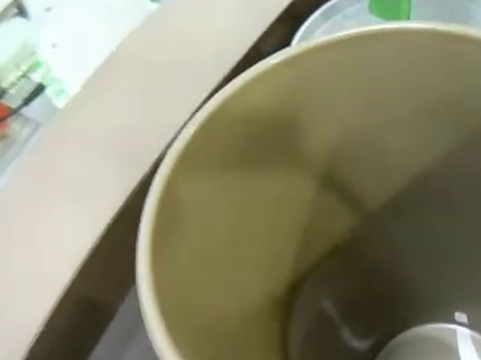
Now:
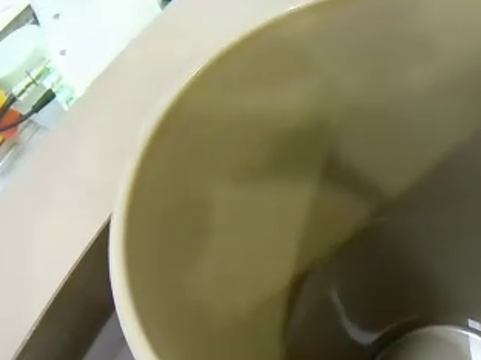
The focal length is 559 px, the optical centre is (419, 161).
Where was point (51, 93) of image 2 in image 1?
[41, 86]
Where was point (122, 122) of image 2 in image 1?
[122, 115]
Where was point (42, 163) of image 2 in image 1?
[42, 157]
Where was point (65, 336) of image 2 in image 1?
[77, 326]
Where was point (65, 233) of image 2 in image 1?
[69, 225]
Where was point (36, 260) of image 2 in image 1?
[40, 253]
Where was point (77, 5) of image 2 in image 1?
out of view
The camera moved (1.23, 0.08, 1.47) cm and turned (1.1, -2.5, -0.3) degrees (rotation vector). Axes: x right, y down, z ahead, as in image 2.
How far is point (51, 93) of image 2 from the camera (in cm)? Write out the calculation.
Same point in image 1: (41, 86)
Lens distortion: too large to triangulate
Estimated depth ≈ 54.8 cm
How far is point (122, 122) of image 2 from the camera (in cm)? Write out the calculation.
Same point in image 1: (122, 115)
Lens distortion: too large to triangulate
Estimated depth ≈ 34.8 cm
